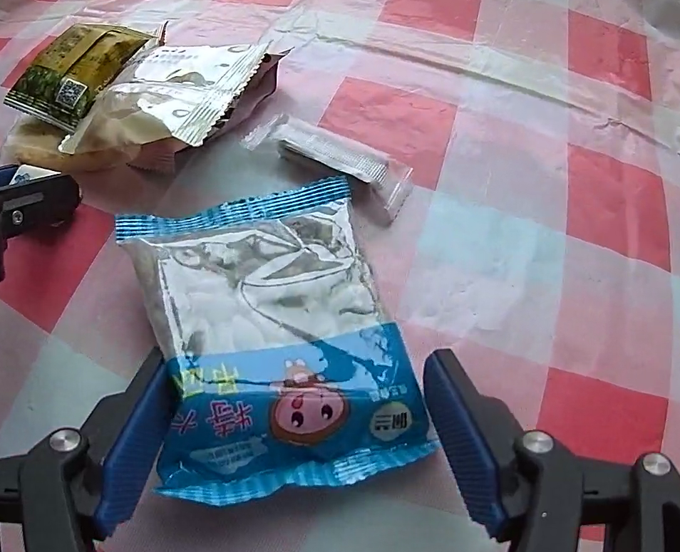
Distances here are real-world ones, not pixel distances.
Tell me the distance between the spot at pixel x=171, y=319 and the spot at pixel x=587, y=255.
15.1 cm
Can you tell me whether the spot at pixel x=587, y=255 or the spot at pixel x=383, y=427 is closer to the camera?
The spot at pixel x=383, y=427
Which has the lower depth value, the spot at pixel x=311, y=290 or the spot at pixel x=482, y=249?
The spot at pixel x=311, y=290
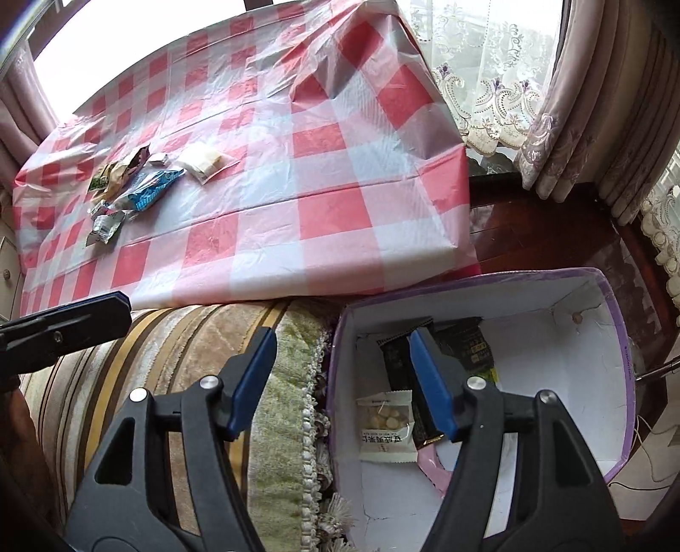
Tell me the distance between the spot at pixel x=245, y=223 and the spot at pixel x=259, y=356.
15.4 cm
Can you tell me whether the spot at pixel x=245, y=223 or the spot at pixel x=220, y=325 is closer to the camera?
The spot at pixel x=220, y=325
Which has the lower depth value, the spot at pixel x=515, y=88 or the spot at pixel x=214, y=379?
The spot at pixel x=214, y=379
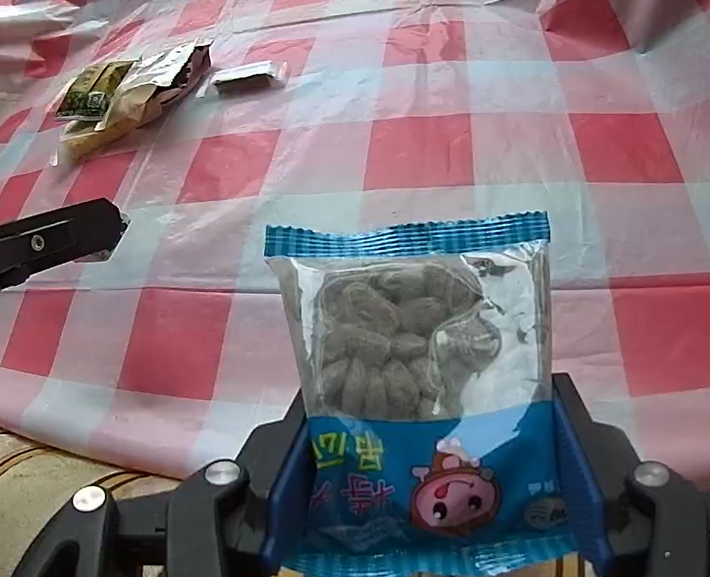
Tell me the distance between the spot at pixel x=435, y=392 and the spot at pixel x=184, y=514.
6.3 cm
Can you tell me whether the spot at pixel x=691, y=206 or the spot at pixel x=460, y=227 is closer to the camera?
The spot at pixel x=460, y=227
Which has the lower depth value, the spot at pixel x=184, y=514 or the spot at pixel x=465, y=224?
The spot at pixel x=184, y=514
